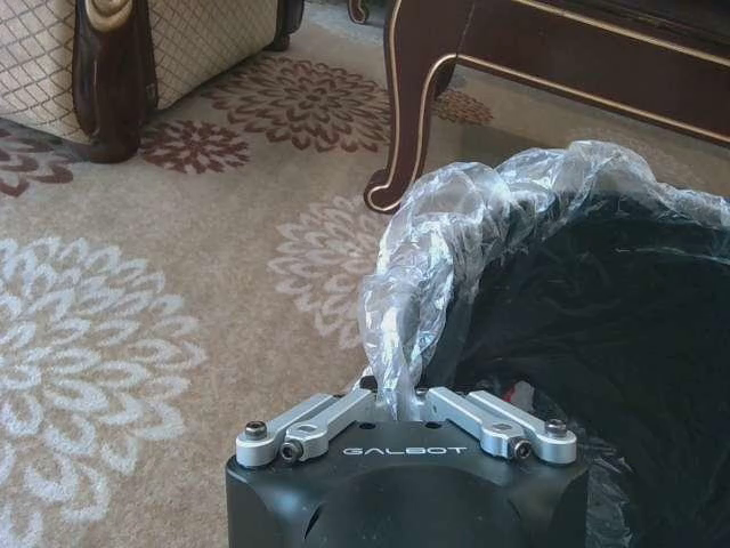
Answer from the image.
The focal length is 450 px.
Which is the more faraway one, the spot at (98, 363) or the curved table leg located at (405, 114)? Reply in plain English. Seen from the camera, of the spot at (98, 363) and the curved table leg located at (405, 114) the further one is the curved table leg located at (405, 114).
Guess how far the spot at (572, 119) is from the lens. Reply in plain English. In this image, the depth of the spot at (572, 119) is roughly 63.5 inches.
How far is the spot at (306, 49) from me, looking through this camera? Reply in plain English. The spot at (306, 49) is at a depth of 59.0 inches.
Identify the one closer to the camera: the spot at (345, 47) or the spot at (160, 394). Reply in plain English. In the depth comparison of the spot at (345, 47) and the spot at (160, 394), the closer one is the spot at (160, 394).
Measure the straight-line distance from the curved table leg located at (405, 114) to the spot at (361, 228). Reply in plain English. Between the curved table leg located at (405, 114) and the spot at (361, 228), the distance is 8.5 inches.
The spot at (671, 77) — depth? Reply in plain English. Along the camera's viewing axis, the spot at (671, 77) is 25.2 inches out.
